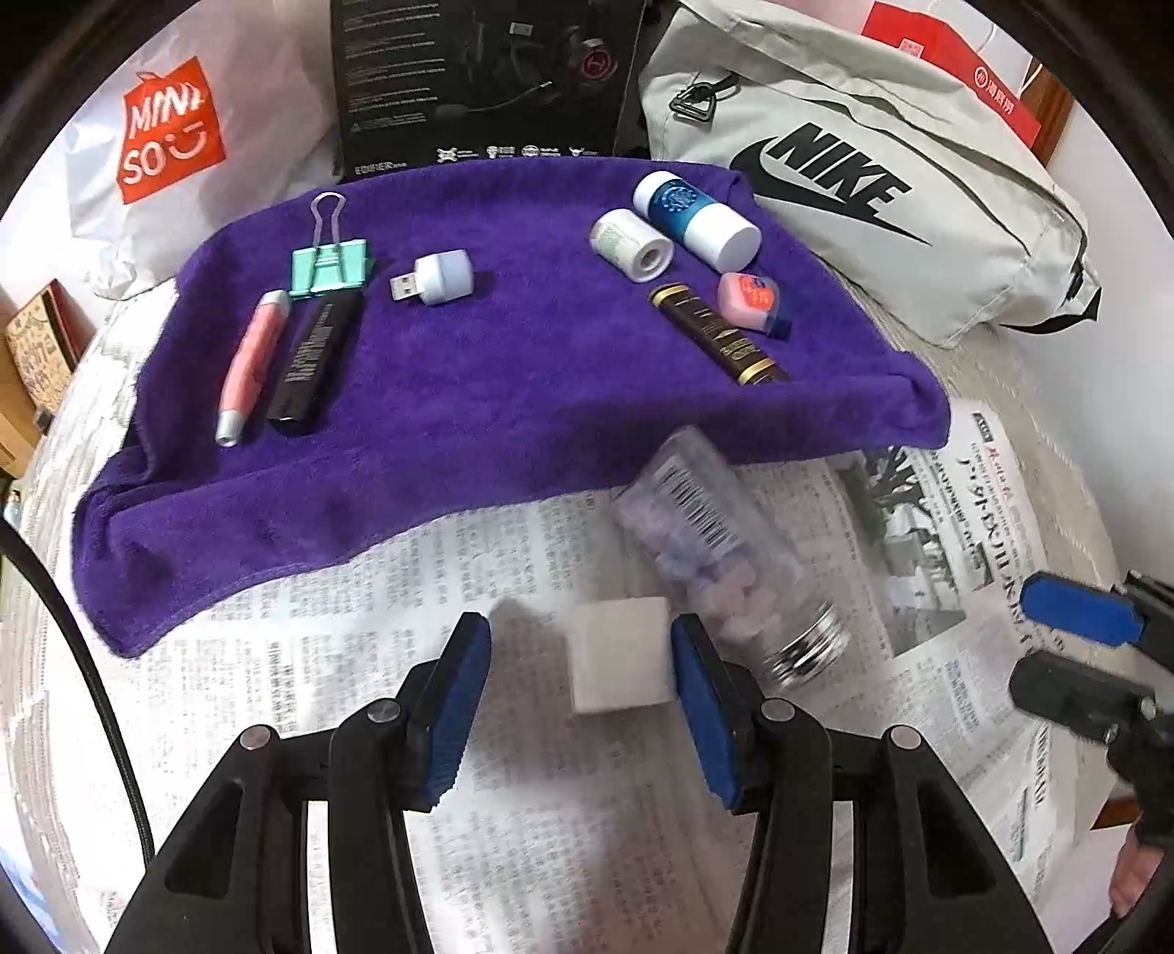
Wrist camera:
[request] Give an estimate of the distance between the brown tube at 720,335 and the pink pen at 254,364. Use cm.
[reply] 20.2 centimeters
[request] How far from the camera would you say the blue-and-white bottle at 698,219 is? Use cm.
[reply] 20.1 centimeters
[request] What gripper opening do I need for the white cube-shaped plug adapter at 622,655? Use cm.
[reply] 2.6 centimeters
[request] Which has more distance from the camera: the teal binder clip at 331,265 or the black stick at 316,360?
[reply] The teal binder clip
